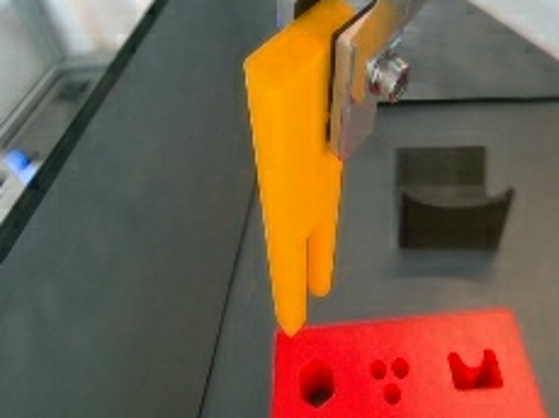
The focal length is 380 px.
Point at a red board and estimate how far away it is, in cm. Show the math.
Position in the image: (441, 407)
Endpoints: (273, 405), (540, 405)
Size in the image = 540 - 273 = 267 px
True size ≈ 22.7 cm
Distance = focal length * true size / size in the image = 380 * 22.7 / 267 = 32.3 cm
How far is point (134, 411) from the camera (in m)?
0.35
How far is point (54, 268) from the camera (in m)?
0.35
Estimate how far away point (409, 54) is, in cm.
62.5
